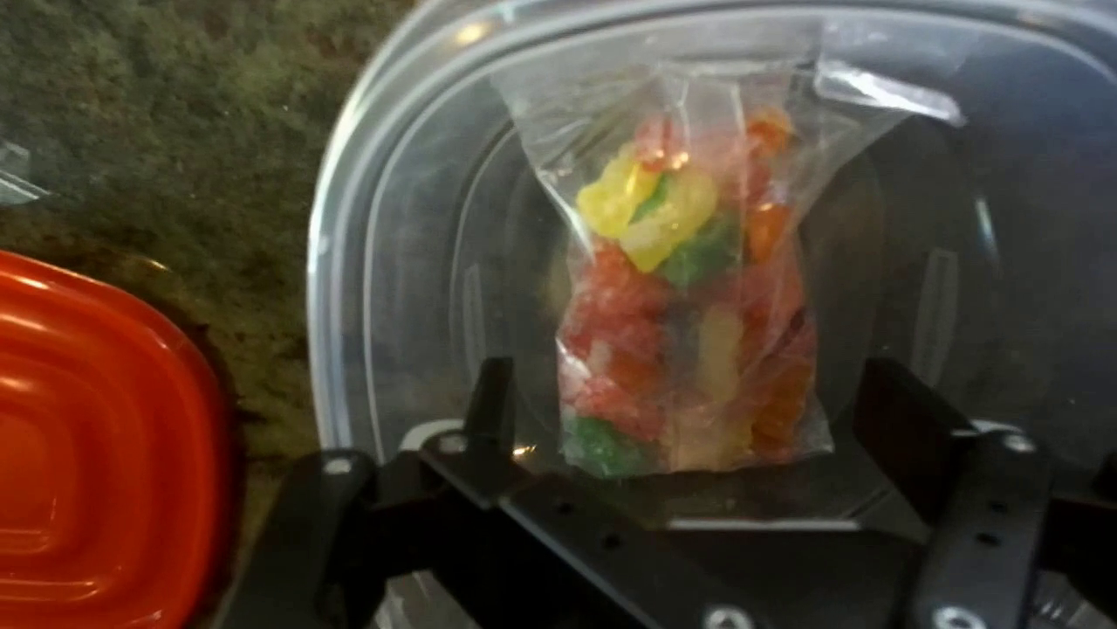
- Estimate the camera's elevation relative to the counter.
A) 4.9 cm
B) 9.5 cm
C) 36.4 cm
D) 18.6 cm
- D
